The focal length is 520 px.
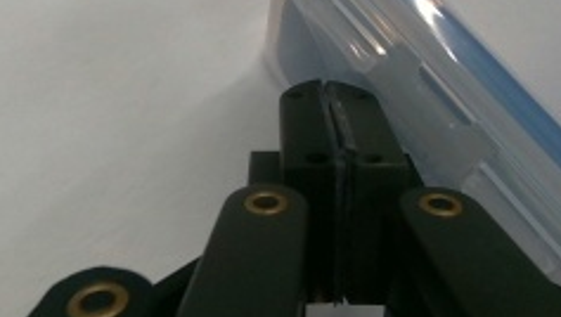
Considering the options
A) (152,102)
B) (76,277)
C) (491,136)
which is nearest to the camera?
(76,277)

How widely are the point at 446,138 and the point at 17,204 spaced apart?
10.1 cm

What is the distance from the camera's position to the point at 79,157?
13.3cm

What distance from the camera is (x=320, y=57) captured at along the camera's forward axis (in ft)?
0.39

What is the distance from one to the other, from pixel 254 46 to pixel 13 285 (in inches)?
3.54

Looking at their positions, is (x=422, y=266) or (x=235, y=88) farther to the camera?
(x=235, y=88)

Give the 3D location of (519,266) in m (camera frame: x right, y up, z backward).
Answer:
(0.030, -0.014, -0.065)

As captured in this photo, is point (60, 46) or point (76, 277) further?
point (60, 46)

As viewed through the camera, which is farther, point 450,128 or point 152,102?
point 152,102

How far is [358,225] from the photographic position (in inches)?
3.34

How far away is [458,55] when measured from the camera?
0.282ft

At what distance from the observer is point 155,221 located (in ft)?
0.42

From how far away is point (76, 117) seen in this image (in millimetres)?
138

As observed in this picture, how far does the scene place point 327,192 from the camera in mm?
86

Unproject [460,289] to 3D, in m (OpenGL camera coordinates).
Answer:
(0.021, -0.016, -0.061)

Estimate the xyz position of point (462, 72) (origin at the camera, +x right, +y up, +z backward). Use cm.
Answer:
(3.1, 1.5, -8.6)

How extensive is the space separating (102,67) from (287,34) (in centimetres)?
5.5

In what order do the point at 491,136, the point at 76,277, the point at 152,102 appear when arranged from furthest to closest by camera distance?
the point at 152,102 → the point at 491,136 → the point at 76,277

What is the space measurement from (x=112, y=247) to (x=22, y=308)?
0.02 metres

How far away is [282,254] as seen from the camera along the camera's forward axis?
0.221 feet

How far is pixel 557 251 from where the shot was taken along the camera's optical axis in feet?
0.29

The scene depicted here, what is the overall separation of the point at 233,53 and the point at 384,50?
6.6cm
